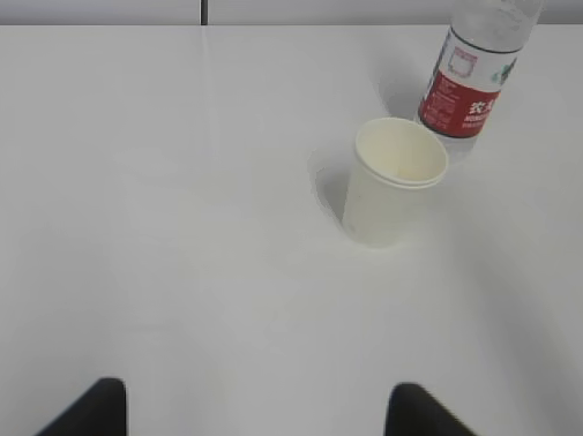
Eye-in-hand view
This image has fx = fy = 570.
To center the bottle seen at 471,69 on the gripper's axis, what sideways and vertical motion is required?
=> right by 0.18 m and up by 0.05 m
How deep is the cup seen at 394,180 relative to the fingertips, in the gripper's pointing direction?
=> about 0.29 m
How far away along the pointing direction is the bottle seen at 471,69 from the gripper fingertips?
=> about 0.40 m
